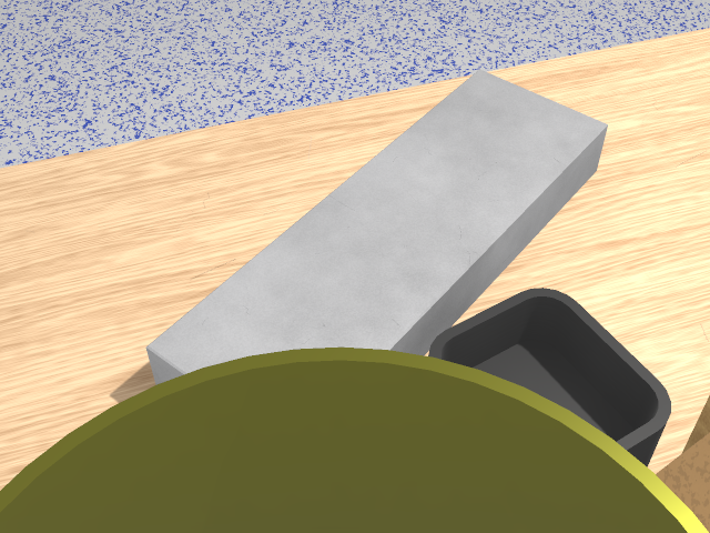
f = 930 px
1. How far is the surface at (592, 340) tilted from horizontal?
89°
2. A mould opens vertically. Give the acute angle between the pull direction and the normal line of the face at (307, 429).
90°
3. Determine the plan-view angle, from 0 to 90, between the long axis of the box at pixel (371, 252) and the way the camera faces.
39°
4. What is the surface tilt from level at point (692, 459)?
64°
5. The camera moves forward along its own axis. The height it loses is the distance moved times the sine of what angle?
47°
